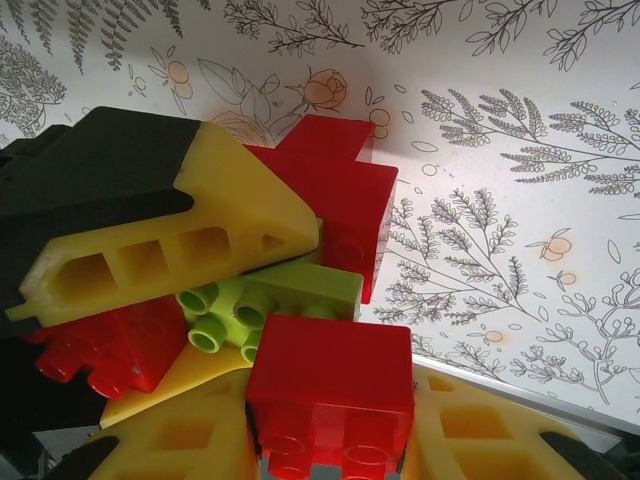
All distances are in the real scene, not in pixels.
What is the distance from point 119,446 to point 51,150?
6.2 centimetres

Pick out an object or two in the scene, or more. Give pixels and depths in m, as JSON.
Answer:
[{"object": "red brick", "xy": [331, 375], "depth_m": 0.077}]

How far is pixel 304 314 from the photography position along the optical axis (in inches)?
3.64

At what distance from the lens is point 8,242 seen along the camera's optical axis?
2.57 inches

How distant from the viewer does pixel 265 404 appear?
75 millimetres

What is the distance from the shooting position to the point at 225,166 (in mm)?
87

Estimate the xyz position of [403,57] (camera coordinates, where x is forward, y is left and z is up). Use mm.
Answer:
(151, -31, 71)

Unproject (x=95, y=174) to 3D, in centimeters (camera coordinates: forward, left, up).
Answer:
(7.5, 4.4, 1.3)

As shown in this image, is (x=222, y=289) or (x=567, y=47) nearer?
(x=222, y=289)

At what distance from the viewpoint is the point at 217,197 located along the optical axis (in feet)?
0.257

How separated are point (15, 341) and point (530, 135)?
0.181 metres

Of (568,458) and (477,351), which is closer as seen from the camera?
(568,458)

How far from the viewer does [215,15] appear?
0.163 meters

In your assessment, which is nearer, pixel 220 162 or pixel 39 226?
pixel 39 226

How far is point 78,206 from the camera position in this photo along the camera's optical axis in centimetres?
6.7

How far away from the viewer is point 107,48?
0.187 meters

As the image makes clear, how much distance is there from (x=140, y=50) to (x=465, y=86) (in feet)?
0.486

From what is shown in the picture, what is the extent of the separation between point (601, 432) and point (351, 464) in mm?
242
